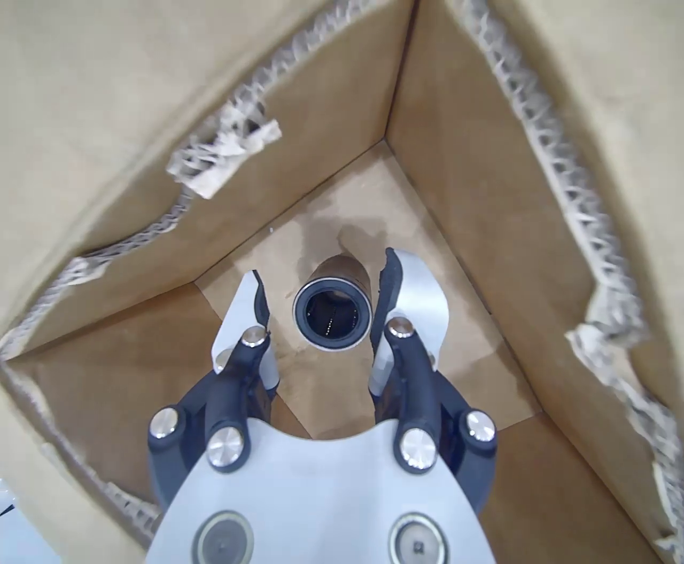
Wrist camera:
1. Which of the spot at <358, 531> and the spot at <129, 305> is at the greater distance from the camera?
the spot at <129, 305>
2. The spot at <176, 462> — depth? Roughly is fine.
0.06m
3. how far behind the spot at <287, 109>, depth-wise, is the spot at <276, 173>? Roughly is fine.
0.05m
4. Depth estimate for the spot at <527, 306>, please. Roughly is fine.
0.12m
